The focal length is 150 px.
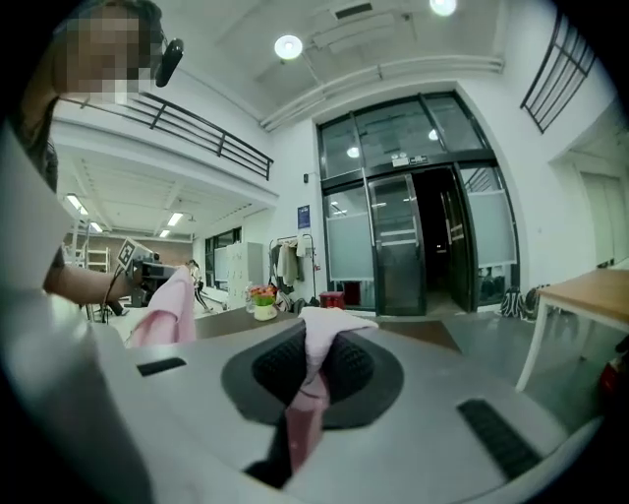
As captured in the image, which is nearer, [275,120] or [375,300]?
[375,300]

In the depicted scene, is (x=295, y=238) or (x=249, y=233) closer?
(x=295, y=238)

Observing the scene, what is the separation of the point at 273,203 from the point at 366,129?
2.69 m

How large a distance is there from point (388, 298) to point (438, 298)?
41.01 inches

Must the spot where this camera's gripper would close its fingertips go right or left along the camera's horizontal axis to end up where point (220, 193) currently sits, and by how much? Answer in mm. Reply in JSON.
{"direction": "left", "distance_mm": 1723}

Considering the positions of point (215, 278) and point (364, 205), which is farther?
point (215, 278)

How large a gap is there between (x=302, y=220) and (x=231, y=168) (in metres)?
1.62

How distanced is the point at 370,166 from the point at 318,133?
5.941ft

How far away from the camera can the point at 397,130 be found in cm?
238.2

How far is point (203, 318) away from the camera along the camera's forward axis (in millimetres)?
700

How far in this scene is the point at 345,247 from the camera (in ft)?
9.26

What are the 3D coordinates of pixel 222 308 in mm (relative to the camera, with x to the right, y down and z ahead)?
(-2792, 1854, 3796)

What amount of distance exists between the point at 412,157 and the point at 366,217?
1375 millimetres

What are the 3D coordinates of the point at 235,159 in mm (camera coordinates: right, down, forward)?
(-1675, -1781, 2590)

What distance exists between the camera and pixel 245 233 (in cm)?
386.9

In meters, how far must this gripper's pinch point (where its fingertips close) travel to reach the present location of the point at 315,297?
2.64

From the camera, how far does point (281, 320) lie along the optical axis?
742mm

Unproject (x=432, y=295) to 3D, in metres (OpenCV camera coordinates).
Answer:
(2.074, 0.884, 2.176)

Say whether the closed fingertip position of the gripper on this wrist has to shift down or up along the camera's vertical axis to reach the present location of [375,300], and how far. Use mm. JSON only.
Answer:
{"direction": "down", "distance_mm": 881}

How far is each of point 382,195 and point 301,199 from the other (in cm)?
158.9

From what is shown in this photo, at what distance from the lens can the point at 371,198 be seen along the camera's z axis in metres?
2.56

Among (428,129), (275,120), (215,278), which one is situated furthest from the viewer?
(215,278)

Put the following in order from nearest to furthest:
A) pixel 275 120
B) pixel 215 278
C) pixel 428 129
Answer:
pixel 428 129, pixel 275 120, pixel 215 278

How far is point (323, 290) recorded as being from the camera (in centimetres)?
274.4

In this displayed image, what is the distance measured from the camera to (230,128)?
8.062 ft

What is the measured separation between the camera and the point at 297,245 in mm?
2605

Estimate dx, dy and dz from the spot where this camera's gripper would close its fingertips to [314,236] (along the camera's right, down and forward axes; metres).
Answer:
(-0.021, -0.232, 2.658)
